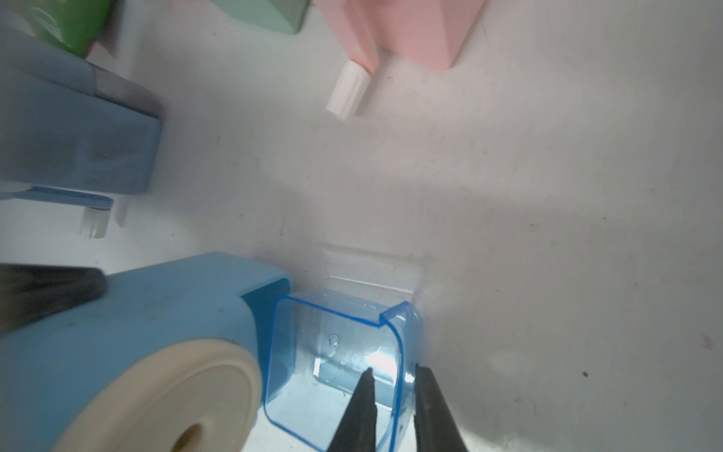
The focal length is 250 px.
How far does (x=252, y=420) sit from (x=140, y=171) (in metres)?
0.162

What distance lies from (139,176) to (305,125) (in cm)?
12.5

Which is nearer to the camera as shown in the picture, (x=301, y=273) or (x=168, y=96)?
(x=301, y=273)

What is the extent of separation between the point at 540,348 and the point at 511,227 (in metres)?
0.044

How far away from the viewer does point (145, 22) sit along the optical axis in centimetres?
17.1

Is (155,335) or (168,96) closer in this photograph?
(155,335)

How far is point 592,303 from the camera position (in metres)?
0.089

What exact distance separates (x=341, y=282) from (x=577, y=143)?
107 mm

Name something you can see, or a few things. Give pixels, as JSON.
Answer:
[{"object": "clear blue tray", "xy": [336, 351]}]

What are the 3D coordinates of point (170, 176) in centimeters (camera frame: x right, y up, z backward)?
(-13.0, 3.3, -16.2)

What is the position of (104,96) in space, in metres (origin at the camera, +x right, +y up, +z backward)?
(-0.149, 0.069, -0.140)

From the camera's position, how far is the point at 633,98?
8.5 cm

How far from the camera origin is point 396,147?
0.111m

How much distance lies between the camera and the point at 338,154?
0.396 ft

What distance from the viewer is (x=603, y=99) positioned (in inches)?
3.46

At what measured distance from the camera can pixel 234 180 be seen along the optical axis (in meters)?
0.144

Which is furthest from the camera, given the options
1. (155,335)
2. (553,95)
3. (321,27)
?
(321,27)

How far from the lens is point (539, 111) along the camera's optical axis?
3.70 inches
